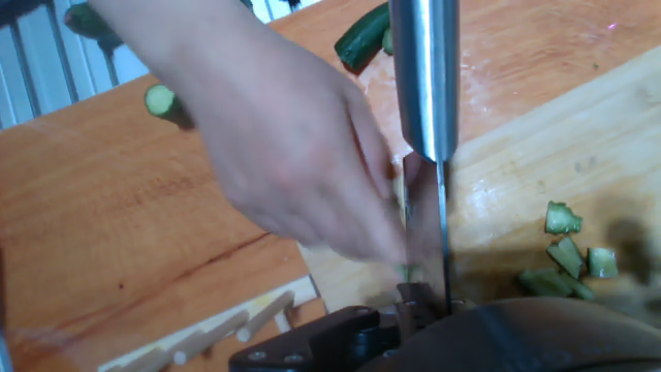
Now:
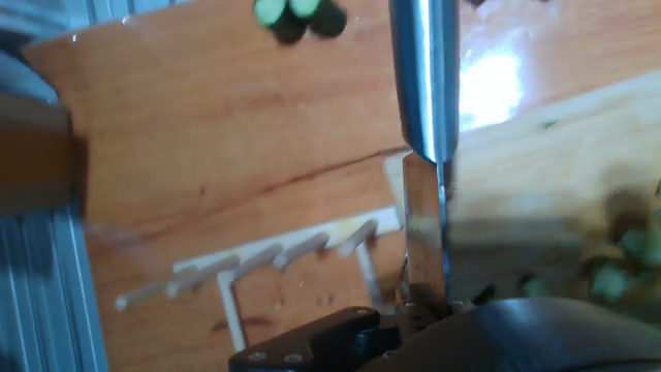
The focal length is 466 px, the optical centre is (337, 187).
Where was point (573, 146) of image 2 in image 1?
[465, 194]
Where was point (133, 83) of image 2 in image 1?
[42, 184]
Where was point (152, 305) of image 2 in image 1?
out of view
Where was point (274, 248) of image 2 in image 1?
[196, 334]
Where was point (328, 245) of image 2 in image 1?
[249, 323]
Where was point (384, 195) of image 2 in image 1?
[299, 265]
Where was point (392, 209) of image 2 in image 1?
[307, 278]
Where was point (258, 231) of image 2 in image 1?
[181, 318]
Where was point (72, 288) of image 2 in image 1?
out of view
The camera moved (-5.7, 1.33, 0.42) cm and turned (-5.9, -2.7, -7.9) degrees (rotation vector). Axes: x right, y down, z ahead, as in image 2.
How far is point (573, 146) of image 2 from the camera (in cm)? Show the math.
Same point in image 1: (465, 194)
Lens distortion: small
Without the rotation = (465, 194) rotated by (5.9, 2.7, 7.9) degrees = (490, 165)
Disparity in x = 490 - 573 = -83 px
Pixels from centre = 490 - 337 = 153 px
Depth = (focal length × move right - pixels from centre × move ahead) / disparity = (466 × (-5.7) - 153 × 0.42) / (-83) = (-2656.2 - 64.26) / (-83) = -2720.46 / (-83) = 32.8 cm
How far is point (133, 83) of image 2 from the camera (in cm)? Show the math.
Same point in image 1: (42, 184)
Lens distortion: small
Without the rotation = (42, 184) rotated by (5.9, 2.7, 7.9) degrees = (75, 98)
Disparity in x = 75 - 133 = -58 px
Pixels from centre = 75 - 337 = -262 px
Depth = (focal length × move right - pixels from centre × move ahead) / disparity = (466 × (-5.7) - (-262) × 0.42) / (-58) = (-2656.2 - (-110.04)) / (-58) = -2546.16 / (-58) = 43.9 cm
